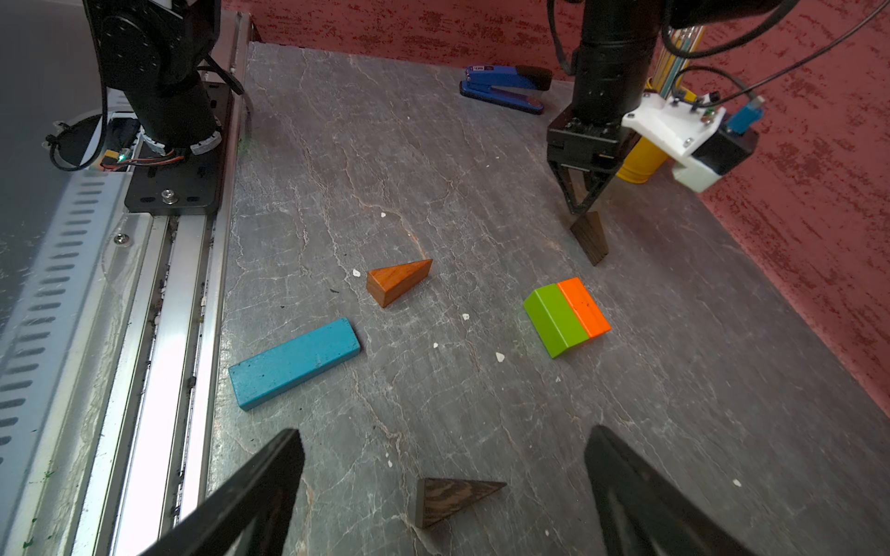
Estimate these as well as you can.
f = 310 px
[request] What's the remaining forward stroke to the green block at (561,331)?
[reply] about 17.8 cm
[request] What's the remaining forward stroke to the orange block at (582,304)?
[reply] about 20.8 cm
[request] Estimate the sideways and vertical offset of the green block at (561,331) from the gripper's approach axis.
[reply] right 11.2 cm; down 9.0 cm
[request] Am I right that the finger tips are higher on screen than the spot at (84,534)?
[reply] yes
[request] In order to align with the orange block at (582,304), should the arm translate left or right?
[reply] right
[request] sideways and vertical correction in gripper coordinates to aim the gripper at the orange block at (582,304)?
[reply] right 14.2 cm; down 8.1 cm
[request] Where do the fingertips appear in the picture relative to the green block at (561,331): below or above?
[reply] below
